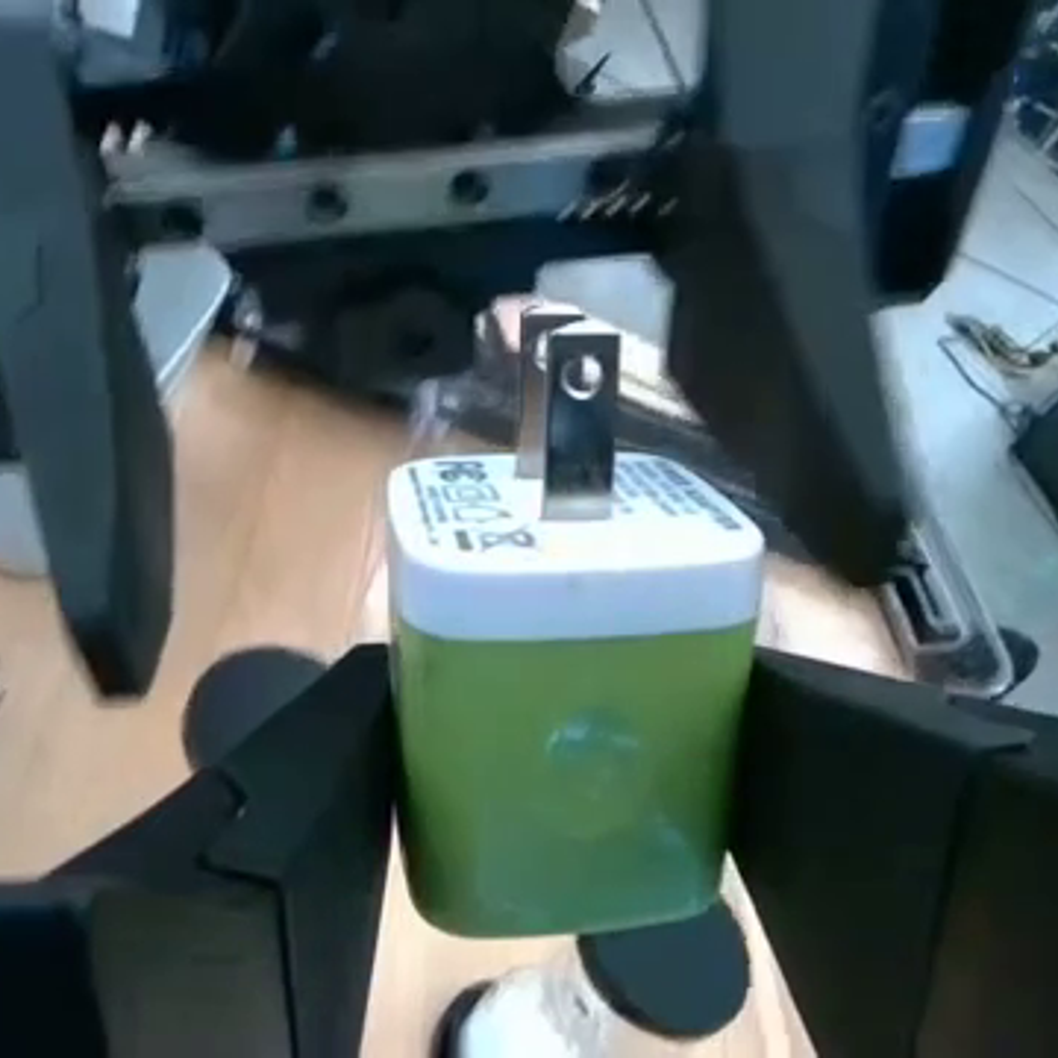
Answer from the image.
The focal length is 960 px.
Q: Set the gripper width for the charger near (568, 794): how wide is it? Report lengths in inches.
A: 1.2 in
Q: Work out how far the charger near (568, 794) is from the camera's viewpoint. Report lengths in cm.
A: 8.3 cm
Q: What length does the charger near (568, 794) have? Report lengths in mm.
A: 56 mm
